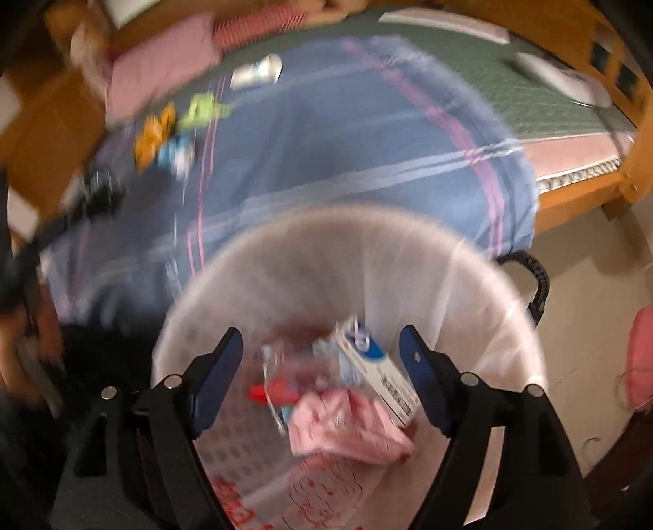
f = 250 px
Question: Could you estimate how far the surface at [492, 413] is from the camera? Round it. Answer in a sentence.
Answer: The surface at [492, 413] sits 5 centimetres from the camera.

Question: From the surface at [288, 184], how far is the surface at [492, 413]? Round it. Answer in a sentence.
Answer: A straight line from the surface at [288, 184] to the surface at [492, 413] would be 26 centimetres long.

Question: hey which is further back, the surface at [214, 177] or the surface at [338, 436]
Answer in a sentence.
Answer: Between the surface at [214, 177] and the surface at [338, 436], the one lying at greater depth is the surface at [214, 177].

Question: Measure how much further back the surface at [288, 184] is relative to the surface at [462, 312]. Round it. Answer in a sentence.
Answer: In this image, the surface at [288, 184] is behind the surface at [462, 312] by roughly 10 centimetres.

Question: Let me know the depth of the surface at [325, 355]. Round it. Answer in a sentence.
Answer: The camera sees the surface at [325, 355] at a depth of 26 centimetres.

